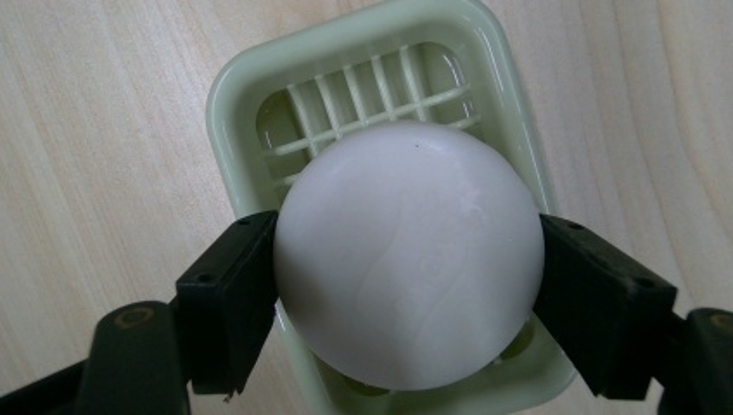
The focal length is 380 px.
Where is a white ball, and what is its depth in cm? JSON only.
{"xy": [410, 246], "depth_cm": 7.5}
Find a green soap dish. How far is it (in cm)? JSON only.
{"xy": [408, 59], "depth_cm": 10.9}
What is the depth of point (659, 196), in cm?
13.3
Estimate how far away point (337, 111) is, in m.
0.117
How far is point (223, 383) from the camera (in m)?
0.070
